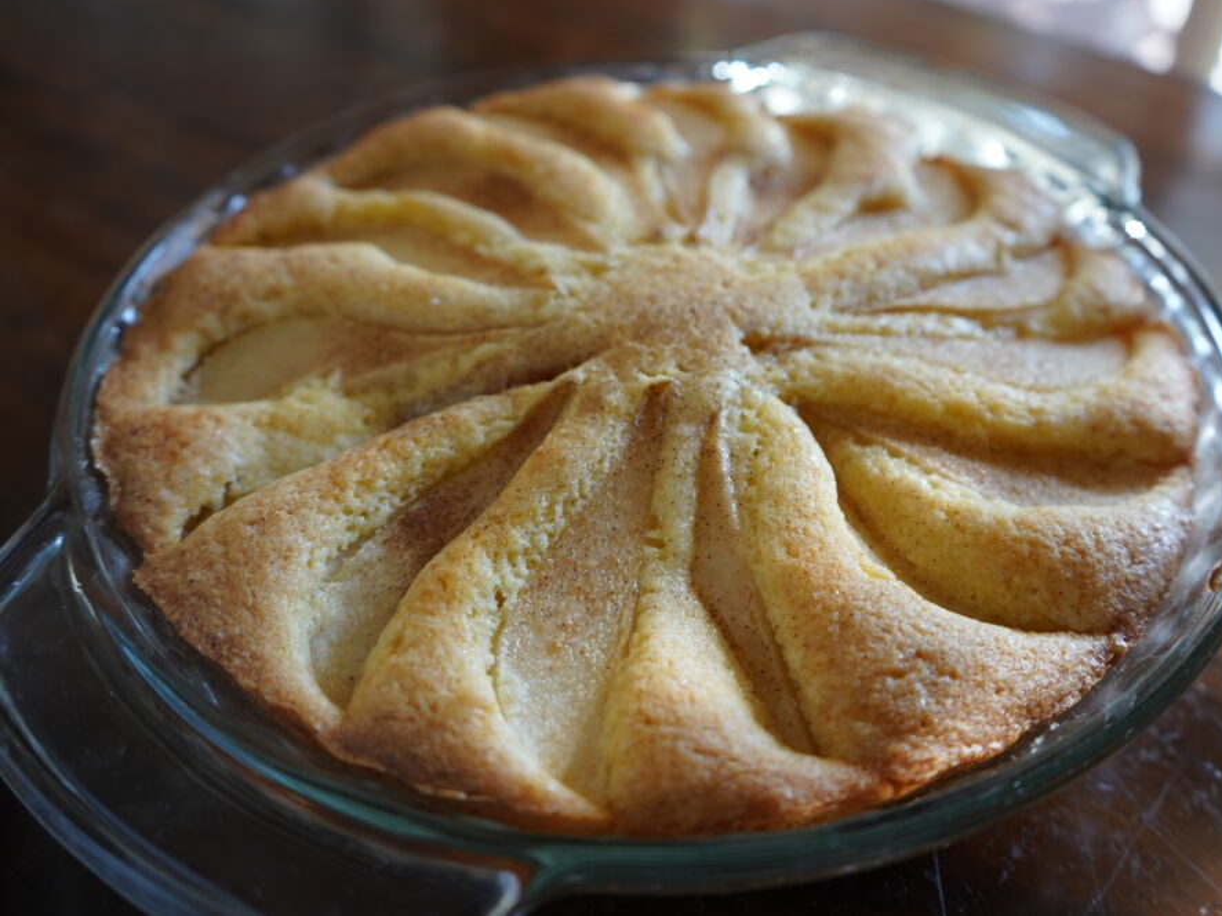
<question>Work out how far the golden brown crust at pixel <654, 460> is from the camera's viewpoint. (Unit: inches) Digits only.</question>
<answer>13.7</answer>
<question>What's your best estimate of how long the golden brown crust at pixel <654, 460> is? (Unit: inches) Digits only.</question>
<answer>8.9</answer>
